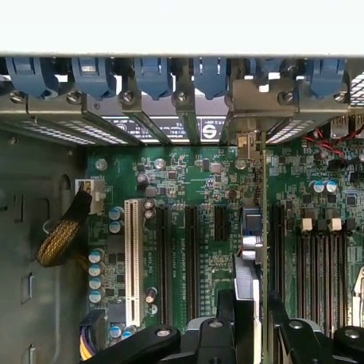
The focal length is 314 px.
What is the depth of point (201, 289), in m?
0.23
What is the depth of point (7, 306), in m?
0.15
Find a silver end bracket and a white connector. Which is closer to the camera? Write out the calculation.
Silver end bracket: pixel (256, 100), depth ≈ 12.0 cm
White connector: pixel (135, 258), depth ≈ 21.4 cm
Comparison: 12.0 < 21.4
Closer: silver end bracket
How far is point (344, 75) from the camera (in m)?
0.12
